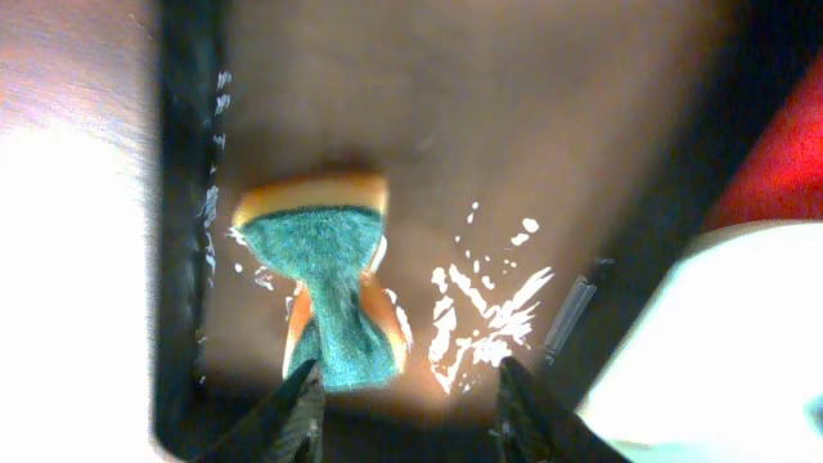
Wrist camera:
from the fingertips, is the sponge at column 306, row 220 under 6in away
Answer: yes
